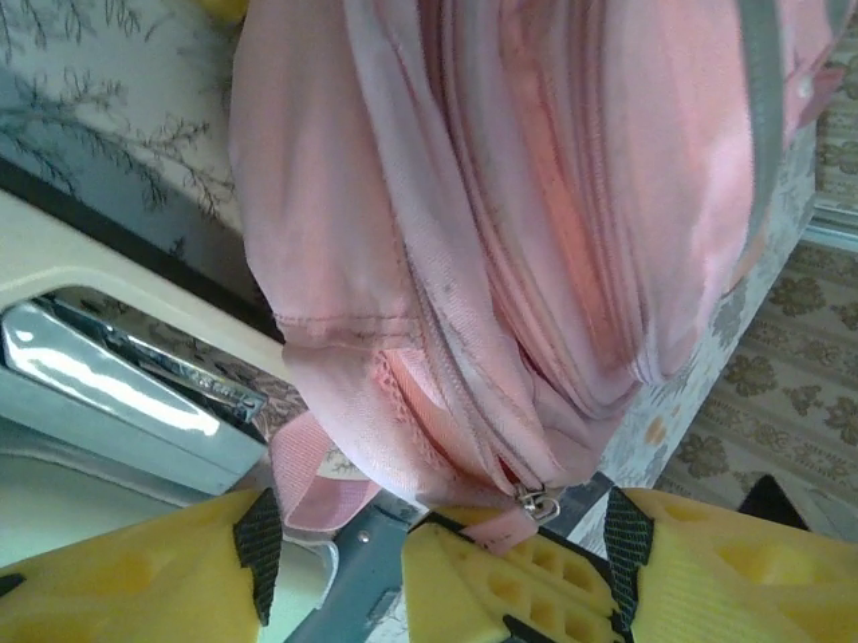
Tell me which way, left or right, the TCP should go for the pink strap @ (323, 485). left
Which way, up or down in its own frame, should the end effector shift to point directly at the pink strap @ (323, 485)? down
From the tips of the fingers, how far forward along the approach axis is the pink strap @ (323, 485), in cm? 10.5 centimeters
